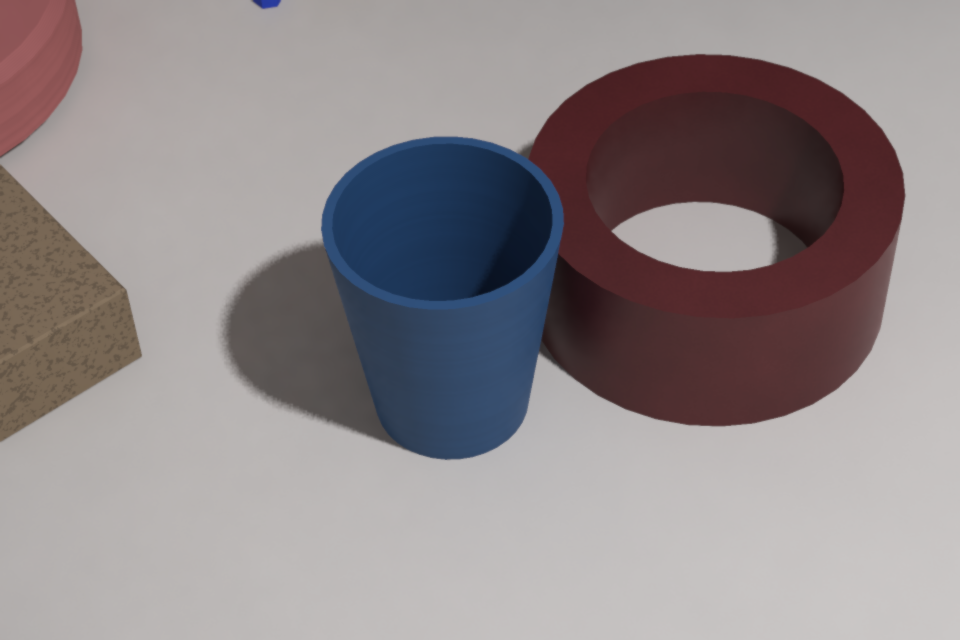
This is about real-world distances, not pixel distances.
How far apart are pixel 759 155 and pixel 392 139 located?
0.416 feet

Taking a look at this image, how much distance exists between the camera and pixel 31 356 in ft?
1.853

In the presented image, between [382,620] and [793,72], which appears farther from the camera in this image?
[793,72]

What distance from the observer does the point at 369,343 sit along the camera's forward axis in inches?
21.04

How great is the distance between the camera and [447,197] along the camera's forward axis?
560mm

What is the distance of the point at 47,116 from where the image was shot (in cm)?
66.6

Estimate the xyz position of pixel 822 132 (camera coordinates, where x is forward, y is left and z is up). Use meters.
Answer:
(0.589, -0.103, 0.057)

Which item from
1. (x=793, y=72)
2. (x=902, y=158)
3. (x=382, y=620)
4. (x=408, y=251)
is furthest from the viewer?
(x=902, y=158)

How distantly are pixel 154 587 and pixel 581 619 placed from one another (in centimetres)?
11.9

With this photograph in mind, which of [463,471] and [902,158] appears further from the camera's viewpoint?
[902,158]

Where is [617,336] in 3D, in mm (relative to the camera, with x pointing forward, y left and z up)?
(559, -39, -5)

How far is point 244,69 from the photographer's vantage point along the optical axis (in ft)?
2.254

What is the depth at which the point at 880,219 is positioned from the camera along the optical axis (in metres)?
0.564

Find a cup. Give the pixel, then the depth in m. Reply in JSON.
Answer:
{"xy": [445, 250], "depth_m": 0.573}

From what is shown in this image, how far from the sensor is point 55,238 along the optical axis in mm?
590

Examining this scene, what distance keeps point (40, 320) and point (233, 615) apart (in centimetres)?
10.6

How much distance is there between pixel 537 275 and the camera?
0.514 meters

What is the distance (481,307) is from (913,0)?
273mm
